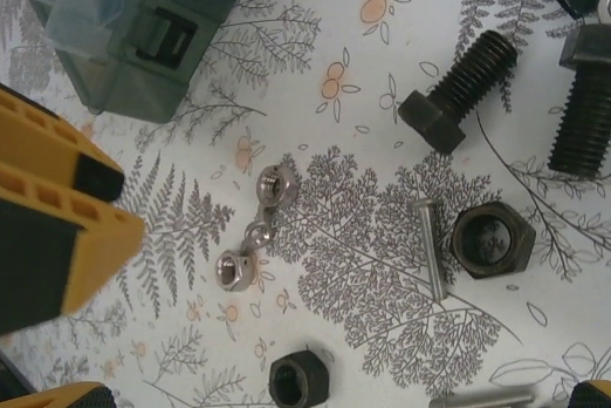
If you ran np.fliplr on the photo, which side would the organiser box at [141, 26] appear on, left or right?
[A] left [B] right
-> B
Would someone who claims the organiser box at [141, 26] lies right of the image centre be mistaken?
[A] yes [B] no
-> A
